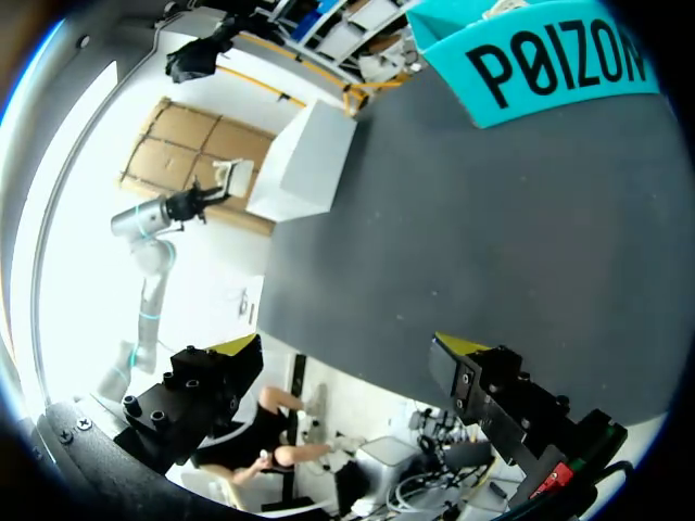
Question: Which would the camera see as farther away: the surface at (356, 148) or the surface at (176, 245)?
Answer: It would be the surface at (176, 245).

Question: What's the distance to the surface at (172, 199) from the camera position (centimetres)?
Answer: I'd estimate 44.1 cm.

Question: I want to know how far the surface at (306, 122) is from the camera. Give it in centimetres.
Answer: Maybe 49.7 cm.

Question: Can you tell how far the surface at (290, 100) is from the camera (centimetres)?
Answer: Estimated at 131.7 cm.

Question: Compare the surface at (424, 137) with the surface at (318, 63): which one is closer to the camera?
Answer: The surface at (424, 137), by the look of it.

